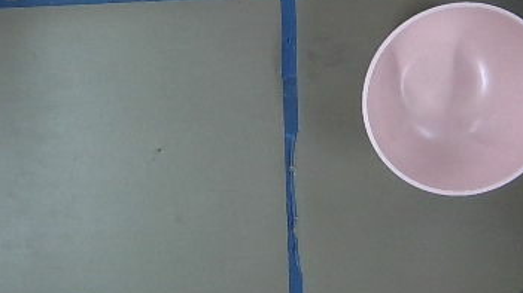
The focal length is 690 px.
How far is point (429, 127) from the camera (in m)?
0.47
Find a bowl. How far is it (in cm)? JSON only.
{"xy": [462, 100], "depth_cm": 46.5}
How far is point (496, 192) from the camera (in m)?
0.48
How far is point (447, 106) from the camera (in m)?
0.47
